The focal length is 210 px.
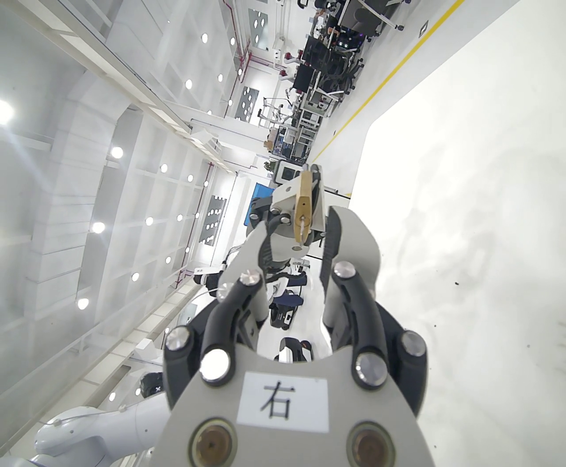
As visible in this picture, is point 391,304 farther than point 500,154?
Yes

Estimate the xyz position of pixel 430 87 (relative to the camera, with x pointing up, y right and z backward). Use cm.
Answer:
(23.1, 25.8, -35.9)

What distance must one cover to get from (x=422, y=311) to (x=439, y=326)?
3.0cm

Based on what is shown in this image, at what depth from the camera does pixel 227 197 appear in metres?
6.623

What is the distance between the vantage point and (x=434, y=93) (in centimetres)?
34.4

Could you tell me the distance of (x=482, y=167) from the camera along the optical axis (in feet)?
0.748

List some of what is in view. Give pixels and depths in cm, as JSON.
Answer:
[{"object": "key", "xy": [302, 231], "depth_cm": 16.3}]

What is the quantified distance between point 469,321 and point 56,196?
413.1 cm

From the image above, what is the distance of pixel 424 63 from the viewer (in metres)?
1.690

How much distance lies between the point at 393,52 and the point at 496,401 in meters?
3.282

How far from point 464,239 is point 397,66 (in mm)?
2797

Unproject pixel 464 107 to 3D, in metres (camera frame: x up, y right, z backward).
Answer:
(0.151, 0.246, -0.273)

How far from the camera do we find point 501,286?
178mm

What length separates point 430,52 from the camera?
5.350ft

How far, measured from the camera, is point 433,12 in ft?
5.578

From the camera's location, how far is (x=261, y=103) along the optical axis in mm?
6319

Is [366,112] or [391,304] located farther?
[366,112]

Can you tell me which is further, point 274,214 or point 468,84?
point 468,84
